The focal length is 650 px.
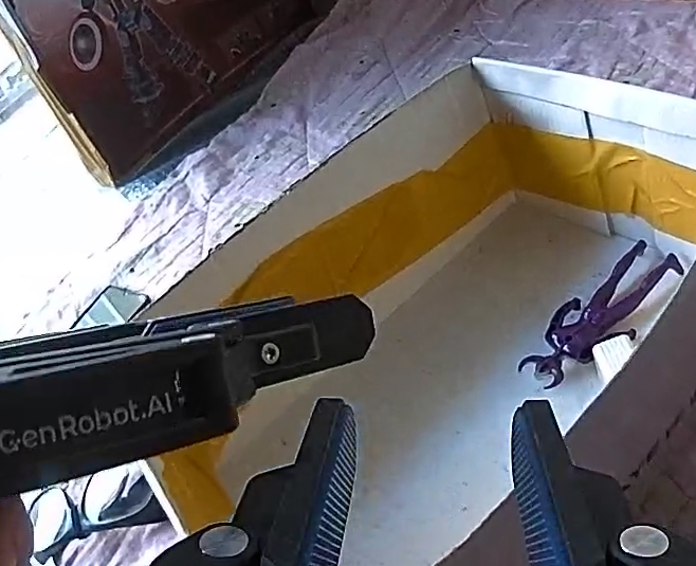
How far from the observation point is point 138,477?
0.427 meters

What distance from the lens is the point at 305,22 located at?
0.988 metres

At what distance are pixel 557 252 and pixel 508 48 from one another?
1.127 ft

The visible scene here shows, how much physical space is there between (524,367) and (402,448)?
8.4 cm

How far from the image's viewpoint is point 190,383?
111mm

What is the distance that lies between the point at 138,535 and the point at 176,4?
0.715 metres

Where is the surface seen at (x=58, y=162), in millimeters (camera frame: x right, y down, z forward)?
(-515, -204, 1056)

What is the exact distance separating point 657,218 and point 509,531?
0.792 ft

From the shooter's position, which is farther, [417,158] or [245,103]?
[245,103]

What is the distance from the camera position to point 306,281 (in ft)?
1.299

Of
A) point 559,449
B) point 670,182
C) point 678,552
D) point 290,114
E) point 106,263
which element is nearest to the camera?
point 678,552

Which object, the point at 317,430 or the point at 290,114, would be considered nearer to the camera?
the point at 317,430

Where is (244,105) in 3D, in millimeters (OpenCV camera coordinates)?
(-141, -234, 841)

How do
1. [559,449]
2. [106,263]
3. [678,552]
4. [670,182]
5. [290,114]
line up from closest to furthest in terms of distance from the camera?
[678,552], [559,449], [670,182], [106,263], [290,114]

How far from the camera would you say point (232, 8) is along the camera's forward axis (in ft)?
2.957

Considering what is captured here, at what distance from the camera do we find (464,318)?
41.0cm

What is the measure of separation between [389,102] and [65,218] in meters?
0.484

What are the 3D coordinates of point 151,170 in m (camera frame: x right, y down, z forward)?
(-0.262, -0.145, 0.828)

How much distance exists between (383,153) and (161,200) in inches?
15.94

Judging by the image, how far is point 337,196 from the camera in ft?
1.268

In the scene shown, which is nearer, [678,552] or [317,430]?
[678,552]

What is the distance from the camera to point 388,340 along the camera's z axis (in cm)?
42.7

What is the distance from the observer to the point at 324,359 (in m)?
0.166
